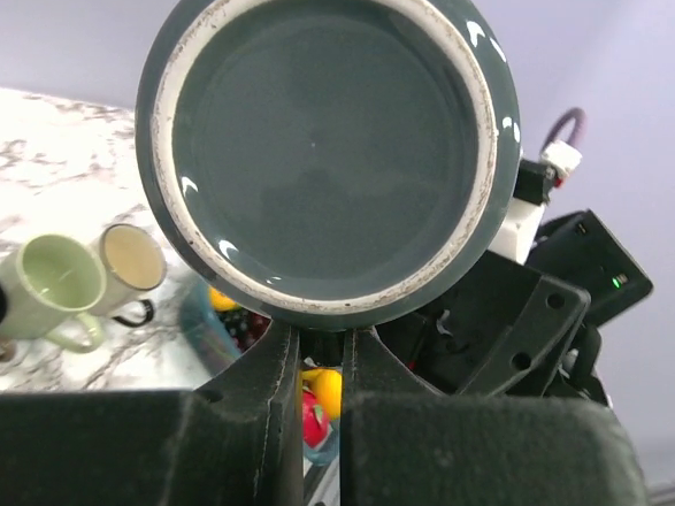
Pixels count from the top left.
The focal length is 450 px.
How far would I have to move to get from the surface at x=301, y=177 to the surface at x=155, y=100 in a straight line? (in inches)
1.4

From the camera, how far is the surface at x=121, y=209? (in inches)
26.9

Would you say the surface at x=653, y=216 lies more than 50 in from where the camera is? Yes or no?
no

